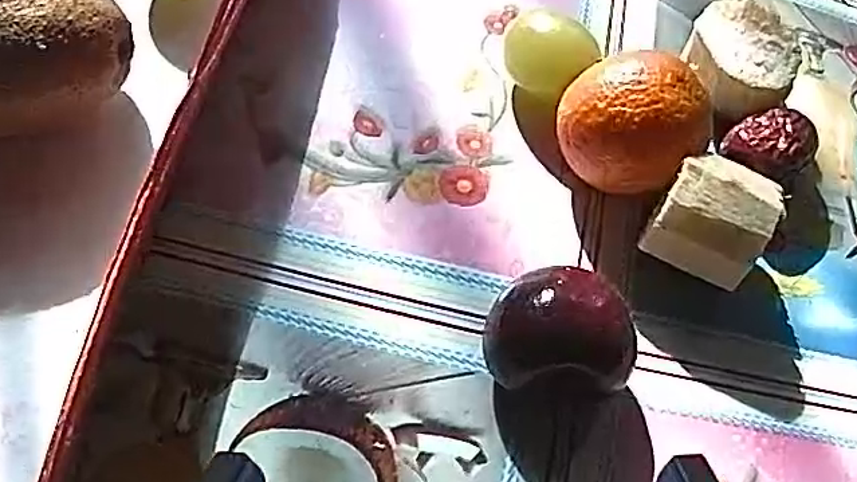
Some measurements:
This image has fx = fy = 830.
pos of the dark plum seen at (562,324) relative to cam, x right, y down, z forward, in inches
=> (0.8, 0.5, 6.2)
